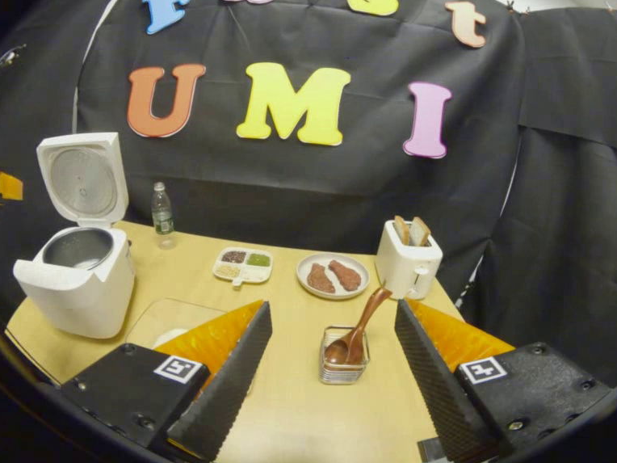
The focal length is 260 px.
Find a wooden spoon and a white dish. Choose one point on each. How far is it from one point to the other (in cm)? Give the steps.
Wooden spoon: at (343, 353), depth ≈ 35.9 cm
White dish: at (321, 258), depth ≈ 77.3 cm
Offset across the image ≈ 10.4 cm
Depth offset = 77.3 - 35.9 = 41.4 cm
Distance = sqrt(offset across the image^2 + depth offset^2) = sqrt(10.4^2 + 41.4^2) = 42.7 cm
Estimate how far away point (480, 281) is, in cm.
102.6
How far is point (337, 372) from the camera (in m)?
0.335
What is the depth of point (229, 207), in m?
0.865
